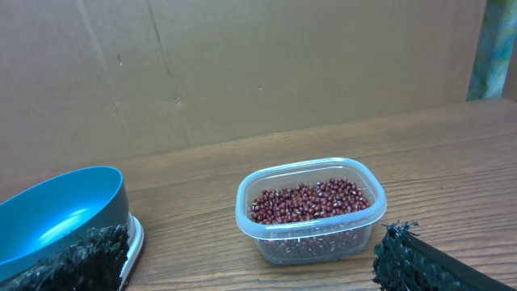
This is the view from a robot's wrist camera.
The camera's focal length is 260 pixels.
Operator: Say whether the blue scoop at (76,202) is left of the gripper. True or false?
Robot: True.
Operator: Is the bowl at (327,238) rightward of where the gripper currently is? True or false?
Robot: True.
Operator: If I'm looking through this camera, how far away is the bowl at (327,238)? Reply in plain English.
Robot: The bowl at (327,238) is at a depth of 26 cm.
Operator: if the hand moves 40 cm straight ahead, does it still fall short of the blue scoop at (76,202)
True or false?
Robot: False.
